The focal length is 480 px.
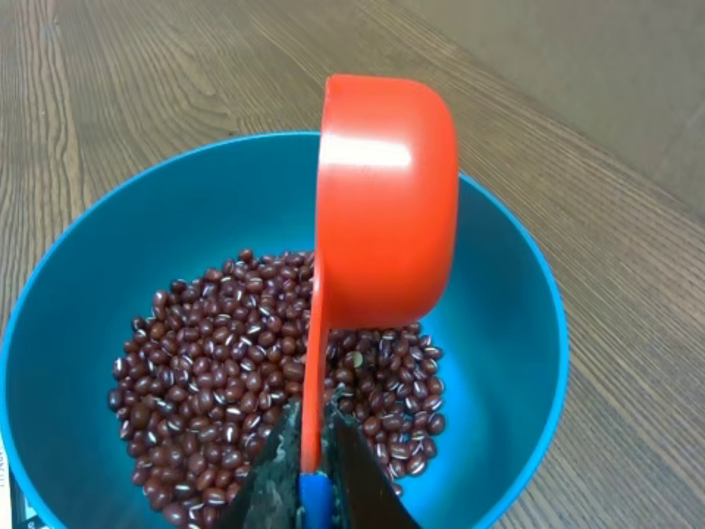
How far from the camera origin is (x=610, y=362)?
10.04 inches

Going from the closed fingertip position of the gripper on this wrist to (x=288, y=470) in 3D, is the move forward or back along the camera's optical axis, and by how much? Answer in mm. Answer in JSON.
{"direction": "back", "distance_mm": 27}

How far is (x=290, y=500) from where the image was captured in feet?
0.20

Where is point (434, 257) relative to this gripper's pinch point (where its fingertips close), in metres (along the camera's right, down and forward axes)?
(0.022, -0.036, 0.006)

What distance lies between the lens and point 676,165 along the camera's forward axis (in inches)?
13.35

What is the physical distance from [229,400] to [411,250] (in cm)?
10.7

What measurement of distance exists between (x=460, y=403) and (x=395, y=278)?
0.10 meters

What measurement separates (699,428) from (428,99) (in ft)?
0.74

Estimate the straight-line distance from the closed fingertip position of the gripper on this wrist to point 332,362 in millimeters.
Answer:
95

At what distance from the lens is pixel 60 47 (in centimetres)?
48.3

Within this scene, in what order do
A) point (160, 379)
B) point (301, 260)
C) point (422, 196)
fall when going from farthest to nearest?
1. point (301, 260)
2. point (160, 379)
3. point (422, 196)

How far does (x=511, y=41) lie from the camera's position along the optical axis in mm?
437

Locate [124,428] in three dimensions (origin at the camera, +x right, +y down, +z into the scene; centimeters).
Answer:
(-8.2, 5.9, 16.7)

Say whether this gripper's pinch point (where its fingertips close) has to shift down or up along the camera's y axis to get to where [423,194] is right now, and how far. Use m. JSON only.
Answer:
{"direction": "up", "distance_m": 0.048}

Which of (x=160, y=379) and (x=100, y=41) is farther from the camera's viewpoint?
(x=100, y=41)

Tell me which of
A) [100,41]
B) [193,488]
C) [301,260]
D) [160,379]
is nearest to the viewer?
[193,488]

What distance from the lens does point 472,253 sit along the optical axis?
0.19 meters

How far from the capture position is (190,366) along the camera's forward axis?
7.10 inches

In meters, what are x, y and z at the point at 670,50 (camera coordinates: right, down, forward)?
(0.207, -0.139, 0.318)

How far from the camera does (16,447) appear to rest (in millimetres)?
113

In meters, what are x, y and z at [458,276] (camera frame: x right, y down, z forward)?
(0.044, 0.005, 0.201)

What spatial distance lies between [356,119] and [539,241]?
24.6 cm

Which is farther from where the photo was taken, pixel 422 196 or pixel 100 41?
pixel 100 41

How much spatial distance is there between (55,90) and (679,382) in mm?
525

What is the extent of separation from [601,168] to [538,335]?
27.0 cm

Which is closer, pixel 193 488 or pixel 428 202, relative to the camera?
pixel 428 202

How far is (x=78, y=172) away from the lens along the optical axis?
34.6 centimetres
